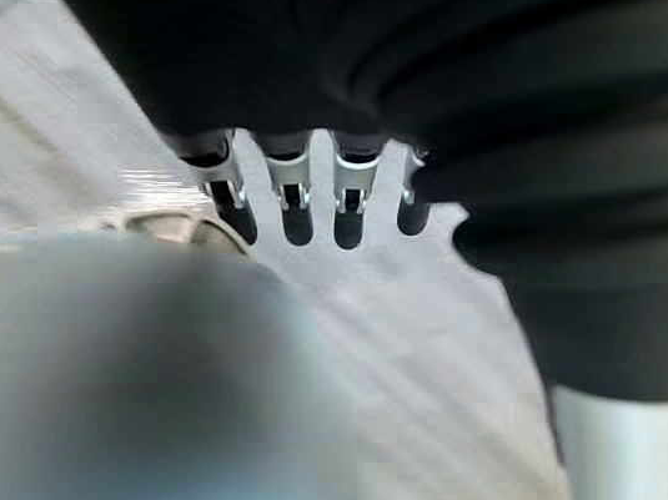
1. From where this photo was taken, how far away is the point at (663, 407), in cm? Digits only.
6.6
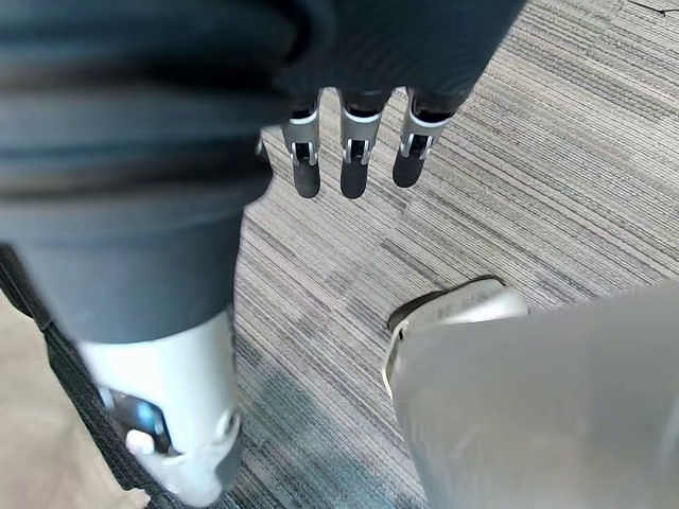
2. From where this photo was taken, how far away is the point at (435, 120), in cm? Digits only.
12.4
